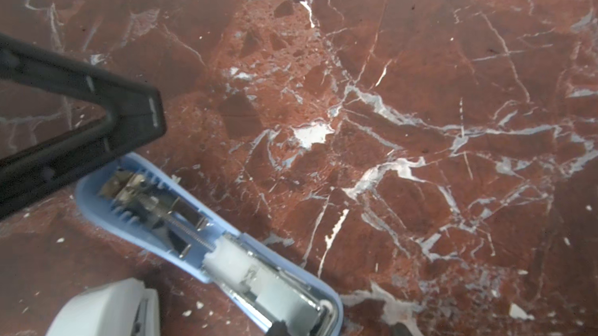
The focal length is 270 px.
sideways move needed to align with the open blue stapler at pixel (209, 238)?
left 5.1 cm
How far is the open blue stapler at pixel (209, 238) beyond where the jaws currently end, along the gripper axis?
around 3.0 cm
